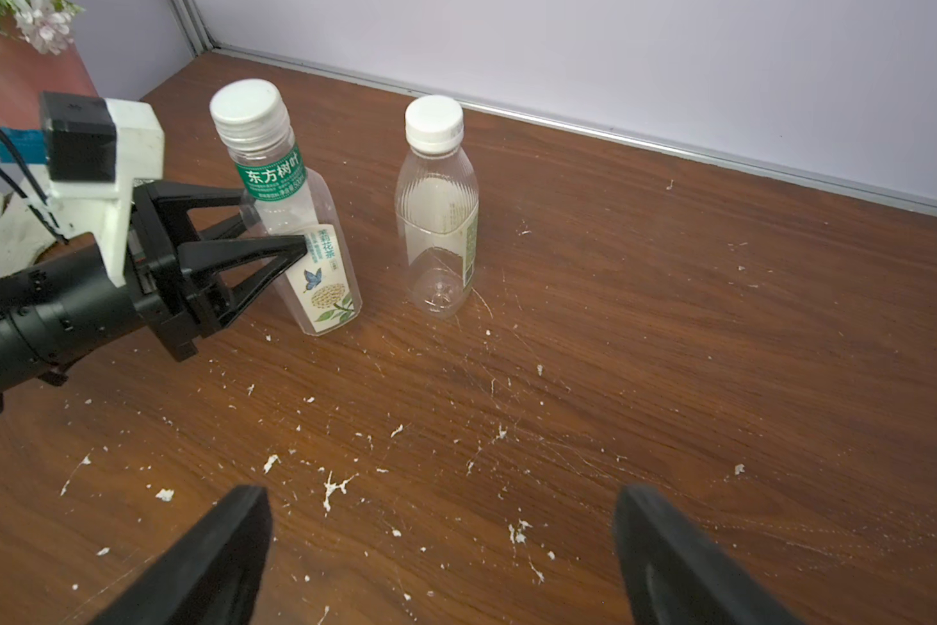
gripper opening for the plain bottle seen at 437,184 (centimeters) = 6.7
